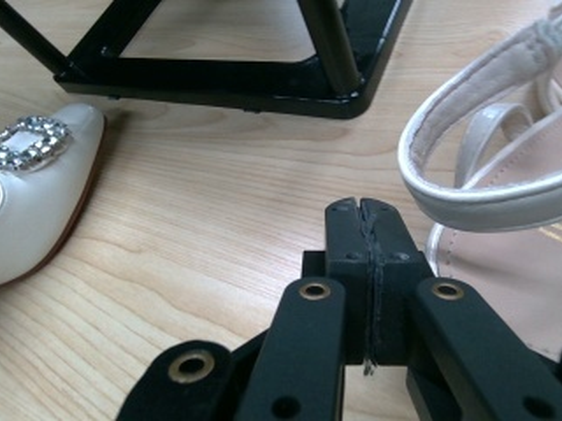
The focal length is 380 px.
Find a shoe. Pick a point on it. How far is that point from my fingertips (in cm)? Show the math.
Where the fingertips would meet: at (357, 232), depth ≈ 11.2 cm
Shoe: at (21, 190), depth ≈ 20.1 cm
Ahead = object depth - fingertip depth = 20.1 - 11.2 = 8.9 cm
Right of the fingertips ≈ -17.1 cm
Down from the fingertips ≈ -1.7 cm
Straight-line distance = sqrt(ahead^2 + right^2 + down^2) = sqrt(8.9^2 + (-17.1)^2 + (-1.7)^2) = 19.4 cm
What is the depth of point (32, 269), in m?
0.221
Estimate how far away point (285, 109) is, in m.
0.219
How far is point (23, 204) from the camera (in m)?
0.201
